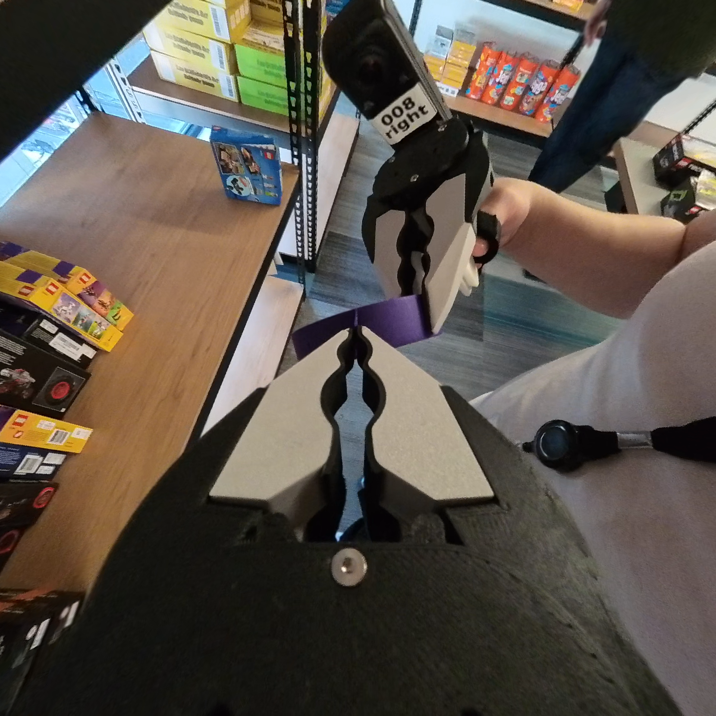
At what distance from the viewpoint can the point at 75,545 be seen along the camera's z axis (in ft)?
1.59

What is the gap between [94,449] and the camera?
0.54 m

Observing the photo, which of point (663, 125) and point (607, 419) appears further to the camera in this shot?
point (663, 125)

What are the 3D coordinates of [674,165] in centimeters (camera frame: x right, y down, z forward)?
(110.5, -67.2, 104.8)

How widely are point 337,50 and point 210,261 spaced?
65.4 cm

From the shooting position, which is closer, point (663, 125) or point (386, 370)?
point (386, 370)

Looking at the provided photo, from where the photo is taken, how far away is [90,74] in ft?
0.78

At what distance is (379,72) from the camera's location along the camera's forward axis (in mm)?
181

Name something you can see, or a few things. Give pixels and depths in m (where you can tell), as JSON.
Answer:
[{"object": "purple band", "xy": [391, 316]}, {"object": "wooden shelf", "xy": [162, 232], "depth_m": 0.732}]

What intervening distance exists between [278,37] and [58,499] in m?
1.27

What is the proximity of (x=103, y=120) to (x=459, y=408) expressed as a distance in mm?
1257

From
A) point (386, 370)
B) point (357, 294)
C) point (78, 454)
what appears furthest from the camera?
point (357, 294)

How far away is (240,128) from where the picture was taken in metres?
0.97

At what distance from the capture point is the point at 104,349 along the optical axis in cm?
59.3

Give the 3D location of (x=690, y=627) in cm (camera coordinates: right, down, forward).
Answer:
(15.1, 12.2, 13.6)

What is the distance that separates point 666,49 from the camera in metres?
0.95

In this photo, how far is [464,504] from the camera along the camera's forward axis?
0.06 m

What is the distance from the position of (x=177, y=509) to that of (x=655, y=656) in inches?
8.92
